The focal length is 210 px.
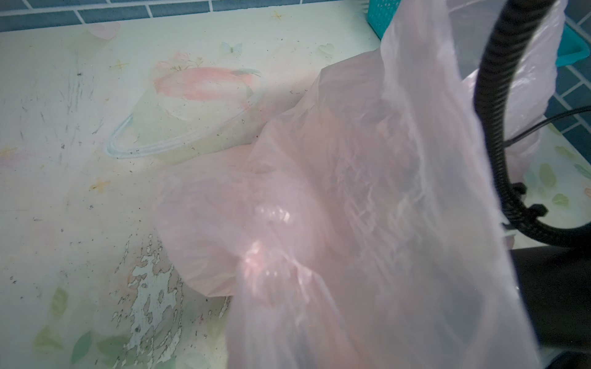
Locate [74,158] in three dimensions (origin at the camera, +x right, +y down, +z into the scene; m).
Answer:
(-0.294, -0.054, 0.285)

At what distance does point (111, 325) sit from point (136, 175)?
0.172 m

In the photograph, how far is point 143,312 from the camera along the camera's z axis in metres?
0.231

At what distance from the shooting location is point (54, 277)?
23.2 centimetres

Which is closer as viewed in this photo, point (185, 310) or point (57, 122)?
point (185, 310)

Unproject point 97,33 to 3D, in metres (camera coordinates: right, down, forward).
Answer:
(-0.343, -0.280, 0.373)

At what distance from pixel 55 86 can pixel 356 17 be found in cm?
59.8

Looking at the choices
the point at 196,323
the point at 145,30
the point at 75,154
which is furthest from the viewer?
the point at 145,30

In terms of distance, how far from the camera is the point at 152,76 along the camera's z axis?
352mm

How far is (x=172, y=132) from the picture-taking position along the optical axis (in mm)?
316

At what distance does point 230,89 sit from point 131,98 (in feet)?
0.510

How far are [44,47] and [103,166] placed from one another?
0.257 metres

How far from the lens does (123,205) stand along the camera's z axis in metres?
0.270

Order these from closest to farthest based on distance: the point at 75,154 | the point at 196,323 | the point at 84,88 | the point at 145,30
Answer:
the point at 196,323 < the point at 75,154 < the point at 84,88 < the point at 145,30

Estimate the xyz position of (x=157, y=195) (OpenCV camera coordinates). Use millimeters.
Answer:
(-169, -5, 268)

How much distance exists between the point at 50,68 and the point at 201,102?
0.243 m

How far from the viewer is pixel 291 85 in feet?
1.263

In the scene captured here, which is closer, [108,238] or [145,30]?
[108,238]

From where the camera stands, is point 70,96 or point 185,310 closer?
point 185,310

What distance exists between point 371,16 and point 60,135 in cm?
61.8

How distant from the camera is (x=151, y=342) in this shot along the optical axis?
0.730 ft

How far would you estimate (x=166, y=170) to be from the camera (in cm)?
29.2

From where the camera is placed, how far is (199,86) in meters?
0.356
